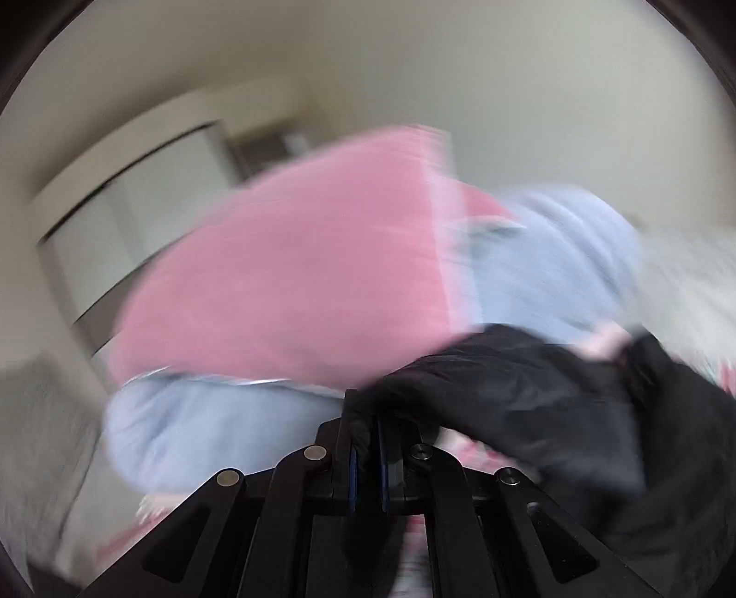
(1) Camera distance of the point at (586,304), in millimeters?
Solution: Looks like 279 millimeters.
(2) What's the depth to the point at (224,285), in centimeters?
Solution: I'd say 32.3 centimeters.
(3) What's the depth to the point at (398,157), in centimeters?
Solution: I'd say 36.6 centimeters.
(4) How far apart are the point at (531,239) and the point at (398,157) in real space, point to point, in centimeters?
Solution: About 21.0 centimeters apart.
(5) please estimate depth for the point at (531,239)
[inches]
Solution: Close to 12.1 inches.
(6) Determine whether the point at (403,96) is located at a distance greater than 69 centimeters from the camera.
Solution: yes
